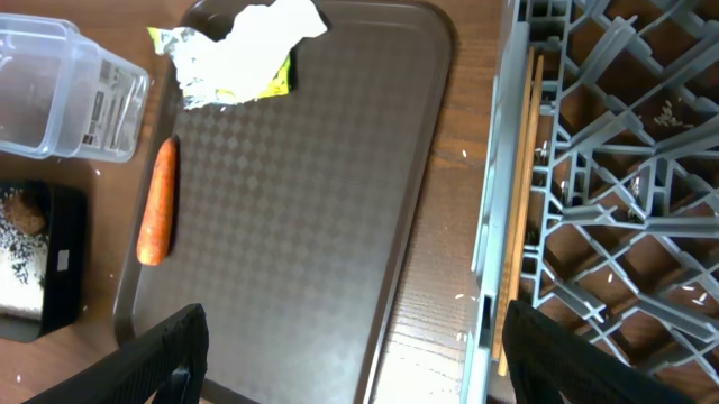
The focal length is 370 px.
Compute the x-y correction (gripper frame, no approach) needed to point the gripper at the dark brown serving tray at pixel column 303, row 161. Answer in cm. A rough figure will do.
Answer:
Left: 5 centimetres, down: 4 centimetres.
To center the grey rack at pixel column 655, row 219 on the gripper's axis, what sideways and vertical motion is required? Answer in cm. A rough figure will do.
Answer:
Right: 20 centimetres, down: 4 centimetres.
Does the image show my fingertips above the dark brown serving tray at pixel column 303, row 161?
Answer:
No.
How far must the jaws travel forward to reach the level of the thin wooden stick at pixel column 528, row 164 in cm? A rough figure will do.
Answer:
19 centimetres.
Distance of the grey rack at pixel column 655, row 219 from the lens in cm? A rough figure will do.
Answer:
25 centimetres.
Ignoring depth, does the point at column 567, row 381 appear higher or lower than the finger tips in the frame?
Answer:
Lower.
